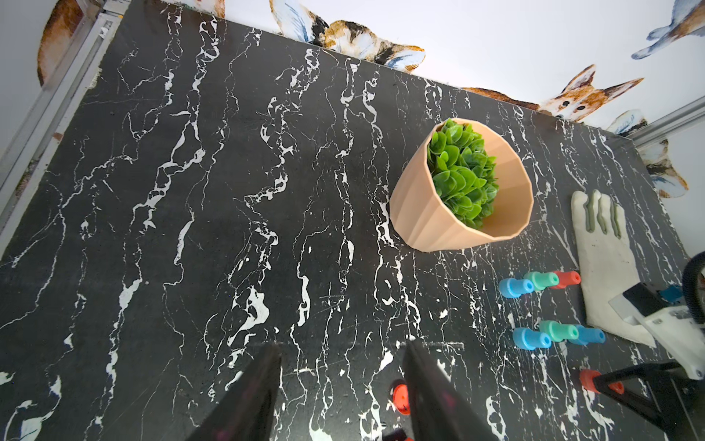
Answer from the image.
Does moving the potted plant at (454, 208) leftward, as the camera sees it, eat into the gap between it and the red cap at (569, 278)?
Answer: no
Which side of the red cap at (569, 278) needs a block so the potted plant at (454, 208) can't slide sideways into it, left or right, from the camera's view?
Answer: left
